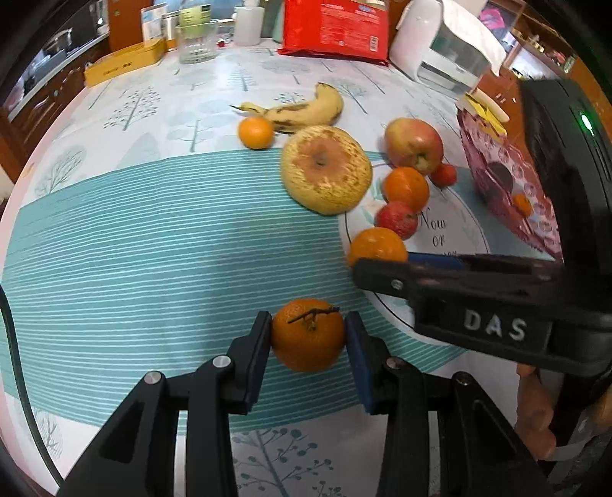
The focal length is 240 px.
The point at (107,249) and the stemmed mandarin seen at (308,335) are 17.0 centimetres apart.
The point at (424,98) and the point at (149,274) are 58.6 centimetres apart.
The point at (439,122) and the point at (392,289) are 42.6 centimetres apart.
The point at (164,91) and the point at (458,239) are 43.7 centimetres apart.
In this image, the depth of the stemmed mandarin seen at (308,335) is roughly 10.1 centimetres.
